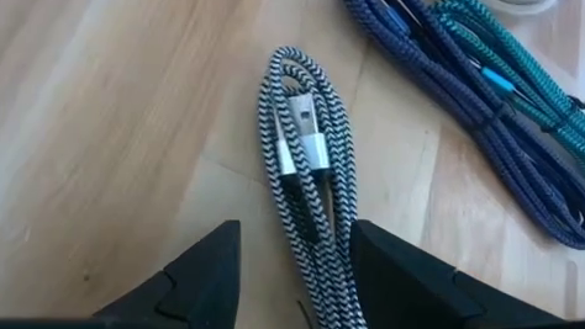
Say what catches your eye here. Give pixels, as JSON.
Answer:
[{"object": "black-and-white braided USB cable", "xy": [305, 180]}]

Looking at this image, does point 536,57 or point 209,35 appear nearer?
point 209,35

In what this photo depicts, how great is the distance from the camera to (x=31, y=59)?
9.7 centimetres

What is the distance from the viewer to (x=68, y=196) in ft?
0.31

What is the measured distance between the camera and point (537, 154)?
0.592 ft

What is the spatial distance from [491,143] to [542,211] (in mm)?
42

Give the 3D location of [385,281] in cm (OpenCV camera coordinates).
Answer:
(1.9, 2.5, 8.5)

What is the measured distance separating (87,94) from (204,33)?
1.59 inches

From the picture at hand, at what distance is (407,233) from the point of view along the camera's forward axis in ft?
0.49

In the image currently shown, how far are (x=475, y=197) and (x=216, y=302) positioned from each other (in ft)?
0.44

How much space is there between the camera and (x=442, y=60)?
0.523 ft

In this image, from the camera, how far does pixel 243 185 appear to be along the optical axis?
0.394 ft

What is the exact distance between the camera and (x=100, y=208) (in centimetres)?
9.9

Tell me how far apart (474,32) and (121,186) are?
6.02 inches

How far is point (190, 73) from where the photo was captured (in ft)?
0.39

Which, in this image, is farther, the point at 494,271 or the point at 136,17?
the point at 494,271

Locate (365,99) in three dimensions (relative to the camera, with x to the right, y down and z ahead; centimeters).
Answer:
(2.7, -2.4, 15.1)

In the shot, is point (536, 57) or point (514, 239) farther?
point (536, 57)
